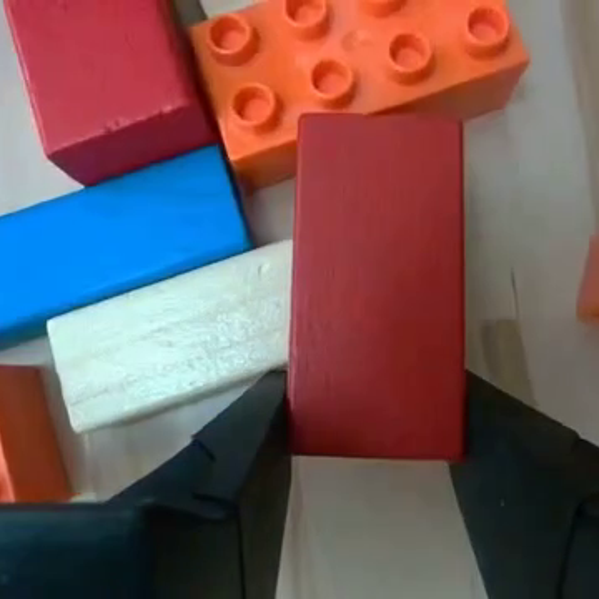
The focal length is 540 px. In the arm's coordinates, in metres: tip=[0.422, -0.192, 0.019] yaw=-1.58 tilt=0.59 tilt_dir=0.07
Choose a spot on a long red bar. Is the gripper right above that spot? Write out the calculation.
Long red bar: pixel (378, 265)
Going straight down, the gripper lands at: (364, 398)
Gap right in the image ~ 0.002 m
Gap up in the image ~ 0.019 m
Image right, in the arm's axes = (cos(yaw), sin(yaw)) = (cos(-1.58), sin(-1.58)) = (-0.009, -1.000)
Image up, in the arm's axes = (-sin(yaw), cos(yaw)) = (1.000, -0.009)
Move = gap right * image right + gap up * image up = 0.002 * (-0.009, -1.000) + 0.019 * (1.000, -0.009) = (0.019, -0.002) m
Target = tip + move = (0.422, -0.192) + (0.019, -0.002) = (0.441, -0.194) m
Distance to move = sqrt(0.019**2 + (-0.002)**2) = 0.019 m
Lined up (within 0.02 m)? 0.019 < 0.02, so yes
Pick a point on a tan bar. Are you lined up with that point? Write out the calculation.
Tan bar: pixel (168, 333)
Going straight down, the gripper lands at: (364, 398)
Gap right in the image ~ -0.037 m
Gap up in the image ~ 0.012 m
Image right, in the arm's axes = (cos(yaw), sin(yaw)) = (cos(-1.58), sin(-1.58)) = (-0.009, -1.000)
Image up, in the arm's axes = (-sin(yaw), cos(yaw)) = (1.000, -0.009)
Move = gap right * image right + gap up * image up = -0.037 * (-0.009, -1.000) + 0.012 * (1.000, -0.009) = (0.012, 0.037) m
Target = tip + move = (0.422, -0.192) + (0.012, 0.037) = (0.434, -0.155) m
Distance to move = sqrt(0.012**2 + 0.037**2) = 0.039 m
Lined up (within 0.02 m)? 0.039 >= 0.02, so no
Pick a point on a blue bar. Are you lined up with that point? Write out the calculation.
Blue bar: pixel (70, 258)
Going straight down, the gripper lands at: (364, 398)
Gap right in the image ~ -0.057 m
Gap up in the image ~ 0.026 m
Image right, in the arm's axes = (cos(yaw), sin(yaw)) = (cos(-1.58), sin(-1.58)) = (-0.009, -1.000)
Image up, in the arm's axes = (-sin(yaw), cos(yaw)) = (1.000, -0.009)
Move = gap right * image right + gap up * image up = -0.057 * (-0.009, -1.000) + 0.026 * (1.000, -0.009) = (0.027, 0.057) m
Target = tip + move = (0.422, -0.192) + (0.027, 0.057) = (0.449, -0.135) m
Distance to move = sqrt(0.027**2 + 0.057**2) = 0.063 m
Lined up (within 0.02 m)? 0.063 >= 0.02, so no
